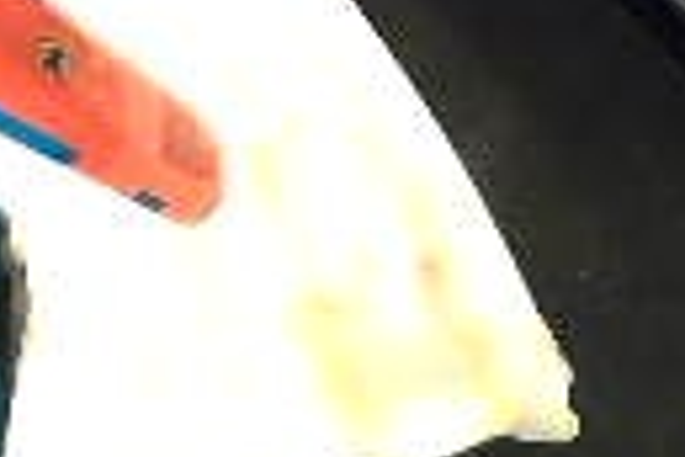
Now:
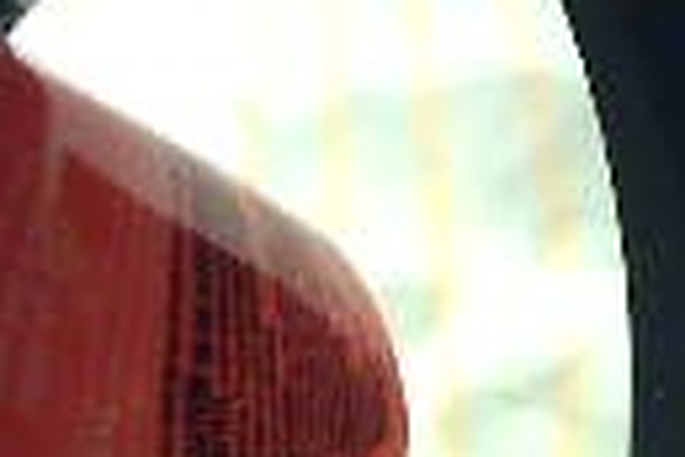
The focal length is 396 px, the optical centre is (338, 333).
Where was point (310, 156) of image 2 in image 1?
hidden
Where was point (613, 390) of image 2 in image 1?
[384, 76]
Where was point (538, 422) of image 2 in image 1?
[333, 125]
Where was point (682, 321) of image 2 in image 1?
[567, 204]
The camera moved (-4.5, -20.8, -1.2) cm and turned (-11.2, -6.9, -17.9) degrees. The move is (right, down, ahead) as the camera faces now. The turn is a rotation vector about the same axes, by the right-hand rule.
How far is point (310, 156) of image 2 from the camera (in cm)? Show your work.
Same point in image 1: hidden, so can't triangulate
Depth ~ 26.6 cm
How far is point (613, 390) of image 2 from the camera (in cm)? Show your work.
Same point in image 1: (384, 76)
Lens distortion: too large to triangulate
Depth ~ 19.0 cm
